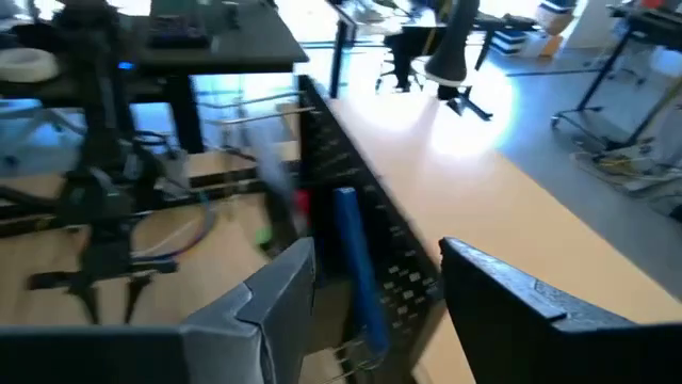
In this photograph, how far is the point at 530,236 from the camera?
0.90 m

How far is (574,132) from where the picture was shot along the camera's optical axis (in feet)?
9.57

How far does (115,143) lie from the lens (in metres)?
0.52

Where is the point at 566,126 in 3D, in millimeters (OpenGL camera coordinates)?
(1903, 572, -2979)

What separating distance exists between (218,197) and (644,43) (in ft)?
9.83

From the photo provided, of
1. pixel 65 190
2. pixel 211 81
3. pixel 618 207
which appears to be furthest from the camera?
pixel 618 207

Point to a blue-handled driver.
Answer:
(357, 266)

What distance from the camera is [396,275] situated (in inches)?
10.60

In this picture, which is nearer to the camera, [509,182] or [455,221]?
[455,221]

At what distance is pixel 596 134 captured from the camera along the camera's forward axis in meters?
2.77

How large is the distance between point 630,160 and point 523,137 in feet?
2.56

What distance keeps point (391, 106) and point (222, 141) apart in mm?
676

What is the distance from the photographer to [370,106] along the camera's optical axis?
134.9 centimetres

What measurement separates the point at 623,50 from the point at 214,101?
3113 mm

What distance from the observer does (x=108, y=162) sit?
0.52 metres

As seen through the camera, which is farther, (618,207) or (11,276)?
(618,207)

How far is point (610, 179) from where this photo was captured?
2442mm

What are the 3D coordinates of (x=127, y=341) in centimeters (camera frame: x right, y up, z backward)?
(-2.2, -1.5, -3.5)
